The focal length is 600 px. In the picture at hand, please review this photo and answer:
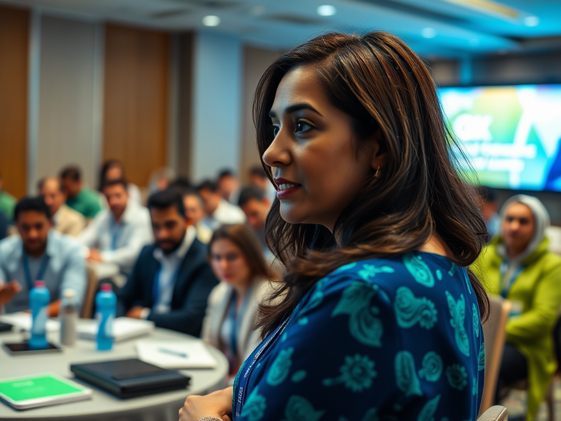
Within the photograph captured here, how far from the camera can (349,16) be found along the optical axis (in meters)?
8.91

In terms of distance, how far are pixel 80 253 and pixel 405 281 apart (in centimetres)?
331

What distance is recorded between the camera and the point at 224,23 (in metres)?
9.46

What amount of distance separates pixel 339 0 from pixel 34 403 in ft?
23.6

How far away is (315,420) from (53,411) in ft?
3.93

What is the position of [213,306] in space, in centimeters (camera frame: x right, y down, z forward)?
(-37, 53, 331)

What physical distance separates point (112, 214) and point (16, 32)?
4.37m

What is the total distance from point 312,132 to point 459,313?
36cm

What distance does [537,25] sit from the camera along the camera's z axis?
9680 millimetres

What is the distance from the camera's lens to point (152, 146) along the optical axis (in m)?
10.2

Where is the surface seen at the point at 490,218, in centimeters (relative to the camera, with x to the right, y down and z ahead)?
(228, 9, 653)

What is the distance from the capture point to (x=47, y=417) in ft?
5.49

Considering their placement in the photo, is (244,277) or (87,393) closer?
(87,393)

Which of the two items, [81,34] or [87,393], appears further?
[81,34]

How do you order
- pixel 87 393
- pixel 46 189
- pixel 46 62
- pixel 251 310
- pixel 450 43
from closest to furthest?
pixel 87 393 → pixel 251 310 → pixel 46 189 → pixel 46 62 → pixel 450 43

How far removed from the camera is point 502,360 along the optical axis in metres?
3.50

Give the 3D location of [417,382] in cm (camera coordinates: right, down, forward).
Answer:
(18, 23, 78)

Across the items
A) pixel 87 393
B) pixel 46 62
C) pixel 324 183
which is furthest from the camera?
pixel 46 62

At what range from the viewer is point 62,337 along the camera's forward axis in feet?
8.34

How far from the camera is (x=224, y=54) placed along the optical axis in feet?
33.8

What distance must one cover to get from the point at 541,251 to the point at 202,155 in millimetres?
7044

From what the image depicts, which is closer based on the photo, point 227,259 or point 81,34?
point 227,259

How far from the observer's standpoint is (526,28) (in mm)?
9953
